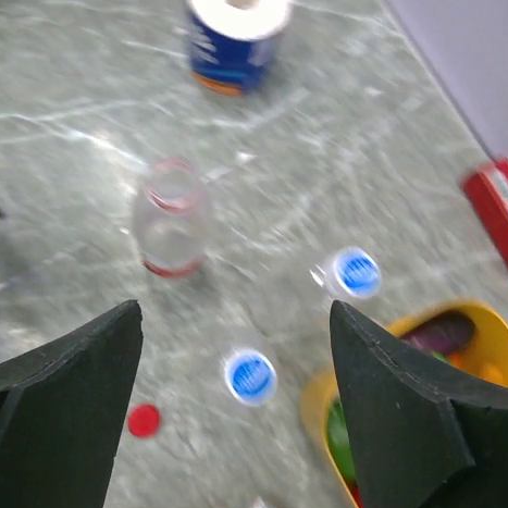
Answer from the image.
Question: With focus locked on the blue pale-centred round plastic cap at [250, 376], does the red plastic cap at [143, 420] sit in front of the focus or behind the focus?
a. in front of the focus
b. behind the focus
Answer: b.

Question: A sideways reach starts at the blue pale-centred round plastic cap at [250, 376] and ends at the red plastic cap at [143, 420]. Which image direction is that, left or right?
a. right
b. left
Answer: b.

